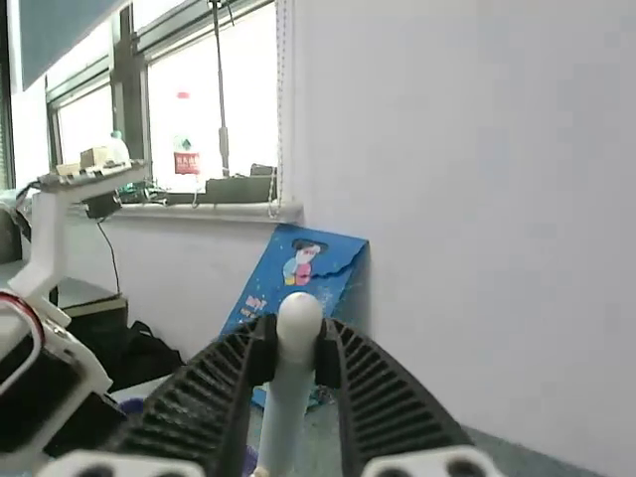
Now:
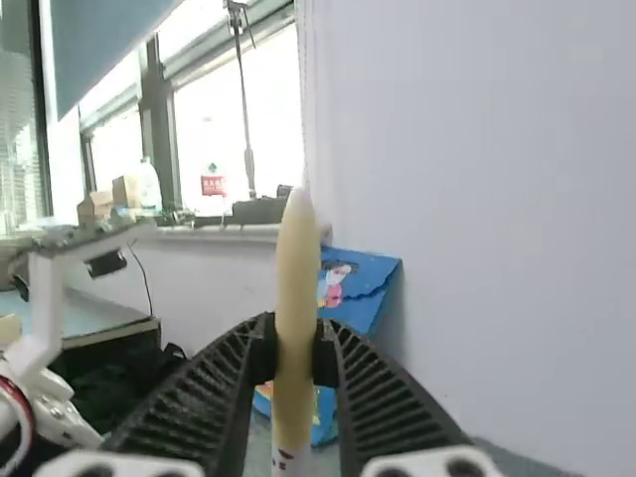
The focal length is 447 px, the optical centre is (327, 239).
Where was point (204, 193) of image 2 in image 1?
[176, 171]
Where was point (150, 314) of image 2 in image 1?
[117, 292]
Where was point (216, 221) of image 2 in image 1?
[188, 198]
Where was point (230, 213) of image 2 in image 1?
[203, 190]
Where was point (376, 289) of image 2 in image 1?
[343, 268]
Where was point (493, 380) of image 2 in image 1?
[451, 356]
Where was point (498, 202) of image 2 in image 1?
[463, 188]
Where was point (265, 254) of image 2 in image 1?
[238, 234]
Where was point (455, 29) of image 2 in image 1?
[431, 18]
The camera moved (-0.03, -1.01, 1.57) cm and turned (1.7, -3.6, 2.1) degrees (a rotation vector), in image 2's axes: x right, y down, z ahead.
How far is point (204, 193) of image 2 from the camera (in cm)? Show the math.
Match in image 1: (176, 171)
Lens distortion: small
With the camera's turn undone = (176, 171) rotated by (-1.7, 3.6, -2.1) degrees = (205, 191)
Parallax in y = 191 - 193 = -2 px, too small to triangulate
Estimated depth ~ 104.8 cm
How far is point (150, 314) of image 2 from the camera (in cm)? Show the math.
Match in image 1: (117, 292)
Lens distortion: small
With the camera's turn undone = (117, 292) rotated by (-1.7, 3.6, -2.1) degrees = (152, 311)
Parallax in y = 311 - 314 = -3 px, too small to triangulate
Estimated depth ~ 127.0 cm
